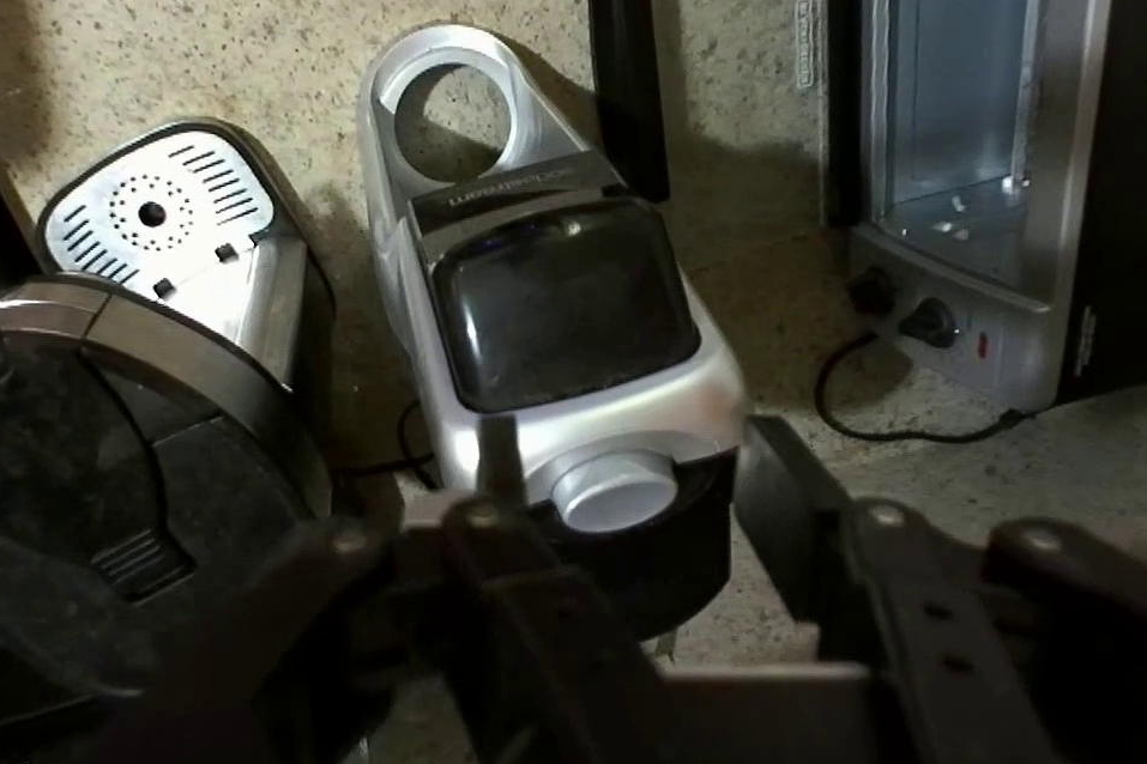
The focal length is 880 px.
Measured end to end, the button @ [614, 491] is approximately 4 centimeters.
